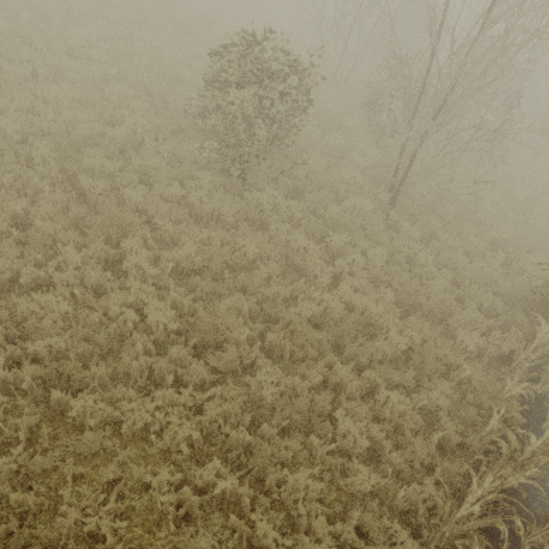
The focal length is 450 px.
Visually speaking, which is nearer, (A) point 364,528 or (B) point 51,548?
(B) point 51,548

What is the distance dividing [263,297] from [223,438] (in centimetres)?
290

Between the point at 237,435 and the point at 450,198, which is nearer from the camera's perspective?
the point at 237,435

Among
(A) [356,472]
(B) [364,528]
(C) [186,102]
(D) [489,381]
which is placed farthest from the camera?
(C) [186,102]

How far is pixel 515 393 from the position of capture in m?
7.47

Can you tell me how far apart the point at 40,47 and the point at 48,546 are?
1304cm

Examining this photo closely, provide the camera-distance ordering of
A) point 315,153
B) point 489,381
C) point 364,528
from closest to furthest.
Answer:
point 364,528 → point 489,381 → point 315,153

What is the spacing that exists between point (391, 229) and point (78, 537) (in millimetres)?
9514

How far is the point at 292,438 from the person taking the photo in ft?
21.6

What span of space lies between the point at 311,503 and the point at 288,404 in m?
1.34

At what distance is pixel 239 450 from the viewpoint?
20.0 feet

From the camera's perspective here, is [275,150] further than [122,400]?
Yes

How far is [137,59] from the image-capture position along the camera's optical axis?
45.6ft

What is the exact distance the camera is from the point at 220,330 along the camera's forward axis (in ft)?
22.6

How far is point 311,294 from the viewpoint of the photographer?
8.64 metres

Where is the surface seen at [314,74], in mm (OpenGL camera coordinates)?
(925, 4593, -10478)

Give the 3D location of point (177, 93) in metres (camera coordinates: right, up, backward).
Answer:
(-2.72, 5.07, -12.97)

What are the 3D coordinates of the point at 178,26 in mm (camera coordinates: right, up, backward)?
(-3606, 9397, -17537)

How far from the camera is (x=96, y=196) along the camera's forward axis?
910cm

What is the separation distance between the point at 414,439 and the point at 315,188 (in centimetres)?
702

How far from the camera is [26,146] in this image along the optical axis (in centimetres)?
990

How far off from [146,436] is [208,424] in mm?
825

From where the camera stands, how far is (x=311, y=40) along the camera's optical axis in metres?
21.2
